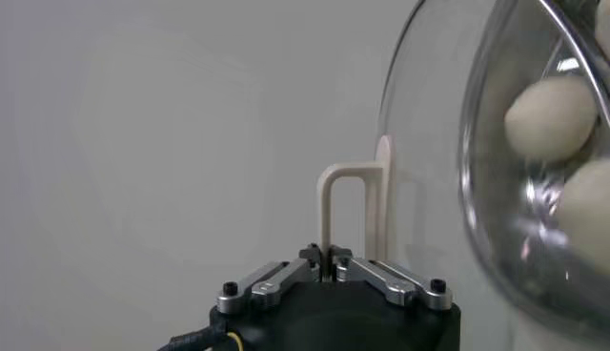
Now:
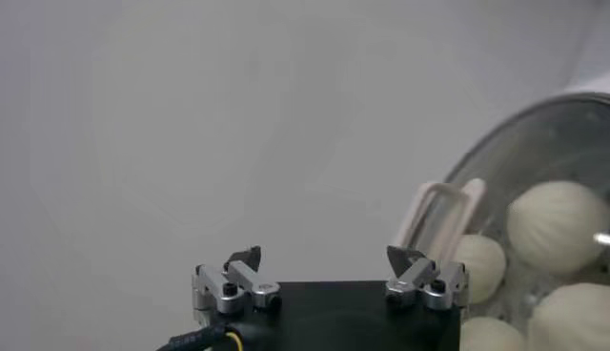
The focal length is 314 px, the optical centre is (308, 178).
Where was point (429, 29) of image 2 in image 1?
out of view
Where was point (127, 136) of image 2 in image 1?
[123, 130]
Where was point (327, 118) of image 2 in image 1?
[322, 34]
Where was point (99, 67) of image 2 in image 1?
[66, 68]
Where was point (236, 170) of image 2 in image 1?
[246, 124]
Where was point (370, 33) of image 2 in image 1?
out of view
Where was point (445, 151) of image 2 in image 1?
[466, 22]
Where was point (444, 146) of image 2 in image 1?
[463, 16]
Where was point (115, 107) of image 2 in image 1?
[99, 104]
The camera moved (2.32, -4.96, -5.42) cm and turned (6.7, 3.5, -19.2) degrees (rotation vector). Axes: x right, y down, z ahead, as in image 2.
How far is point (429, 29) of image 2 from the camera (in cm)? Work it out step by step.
Same point in image 1: out of view, so can't triangulate
Estimated depth ≈ 63.5 cm
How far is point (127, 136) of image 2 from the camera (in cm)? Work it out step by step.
Same point in image 1: (123, 130)
Lens distortion: small
Without the rotation = (123, 130) rotated by (-6.7, -3.5, 19.2) degrees = (122, 103)
Parallax in y = 103 - 136 = -33 px
Pixels from centre = 103 - 178 = -75 px
Depth = (focal length × move down - pixels from centre × move ahead) / parallax = (314 × (-4.96) - (-75) × (-5.42)) / (-33) = (-1557.44 - 406.5) / (-33) = -1963.94 / (-33) = 59.5 cm
